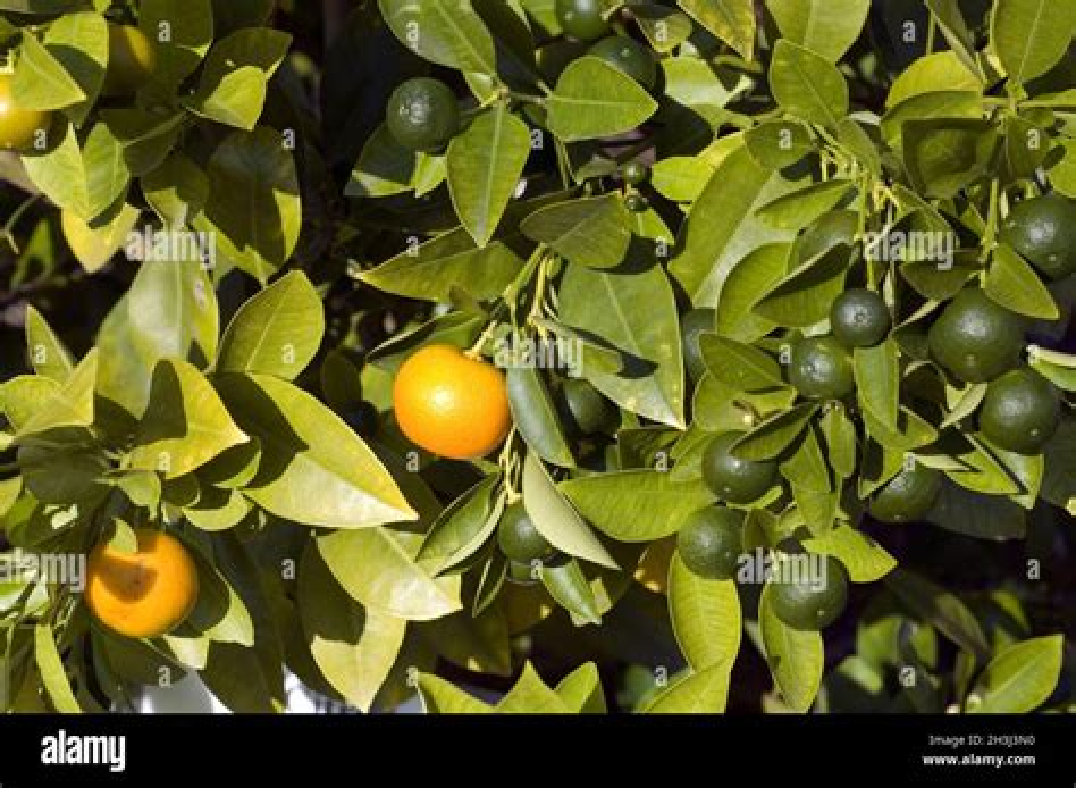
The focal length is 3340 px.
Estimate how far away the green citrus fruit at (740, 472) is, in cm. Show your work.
Endpoints: (707, 445), (765, 495)
Real size ≈ 2.6 cm
Apparent size = √((765 - 707)² + (495 - 445)²) = 77 px
Distance = focal length × real size / apparent size = 3340 × 2.6 / 77 = 112.8 cm
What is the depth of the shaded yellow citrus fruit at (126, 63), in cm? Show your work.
Endpoints: (124, 24), (124, 95)
Real size ≈ 2.4 cm
Apparent size = 95 - 24 = 71 px
Distance = focal length × real size / apparent size = 3340 × 2.4 / 71 = 112.9 cm
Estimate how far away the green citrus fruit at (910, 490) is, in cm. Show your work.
Endpoints: (879, 521), (939, 472)
Real size ≈ 2.6 cm
Apparent size = √((939 - 879)² + (521 - 472)²) = 77 px
Distance = focal length × real size / apparent size = 3340 × 2.6 / 77 = 112.8 cm
